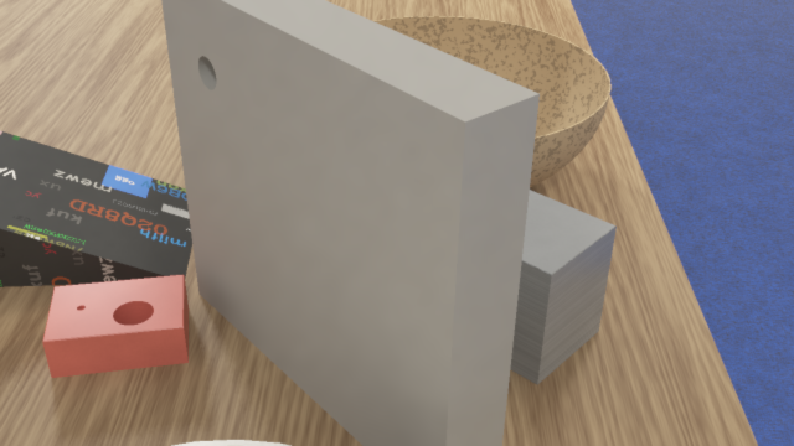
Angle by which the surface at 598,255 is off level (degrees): 90
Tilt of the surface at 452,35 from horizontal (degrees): 78
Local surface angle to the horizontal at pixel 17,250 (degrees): 90
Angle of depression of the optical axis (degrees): 32
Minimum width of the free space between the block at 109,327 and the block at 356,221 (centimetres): 1
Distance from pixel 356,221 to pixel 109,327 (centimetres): 17
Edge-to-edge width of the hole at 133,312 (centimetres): 2
